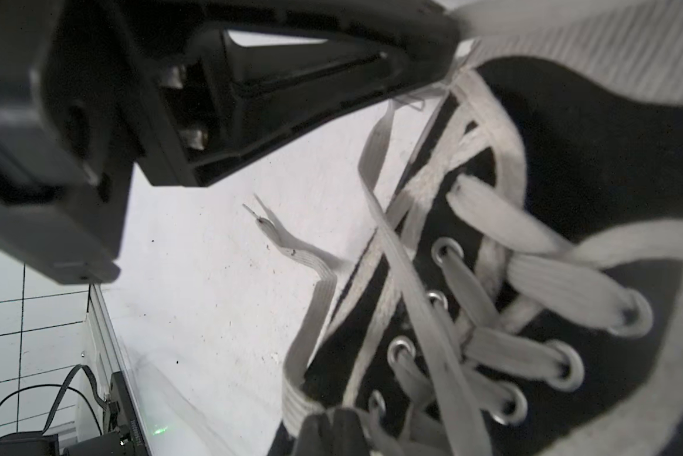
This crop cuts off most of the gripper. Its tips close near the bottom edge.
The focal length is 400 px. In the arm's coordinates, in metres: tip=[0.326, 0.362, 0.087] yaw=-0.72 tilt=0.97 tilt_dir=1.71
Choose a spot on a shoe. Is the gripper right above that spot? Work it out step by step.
Shoe: pixel (645, 217)
Where the gripper would land: (478, 376)
Error right in the image ≈ 0.058 m
Error up in the image ≈ 0.047 m
Image right, in the arm's axes = (cos(yaw), sin(yaw)) = (cos(-0.72), sin(-0.72)) = (0.752, -0.659)
Image up, in the arm's axes = (-sin(yaw), cos(yaw)) = (0.659, 0.752)
Move = error right * image right + error up * image up = 0.058 * (0.752, -0.659) + 0.047 * (0.659, 0.752) = (0.075, -0.003) m
New position = tip + move = (0.326, 0.362) + (0.075, -0.003) = (0.401, 0.359) m
Distance to move = sqrt(0.075^2 + (-0.003)^2) = 0.075 m
Lined up (within 0.02 m)? 0.075 >= 0.02, so no
